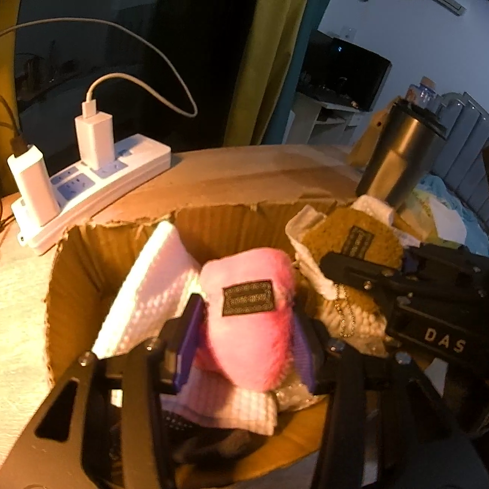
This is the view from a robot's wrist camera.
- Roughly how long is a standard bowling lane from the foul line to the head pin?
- It is about 18 metres, or 60 feet, long.
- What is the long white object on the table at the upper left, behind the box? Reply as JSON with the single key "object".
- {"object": "power strip"}
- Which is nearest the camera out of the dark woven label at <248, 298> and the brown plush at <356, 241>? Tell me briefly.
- Closer: the dark woven label
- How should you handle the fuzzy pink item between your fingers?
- Squeeze gently and lift straight up
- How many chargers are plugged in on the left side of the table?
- There are two chargers plugged in.
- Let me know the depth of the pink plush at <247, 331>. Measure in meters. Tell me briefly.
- 0.096 m, roughly.
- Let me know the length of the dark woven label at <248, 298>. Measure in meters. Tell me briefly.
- 0.023 m end to end.
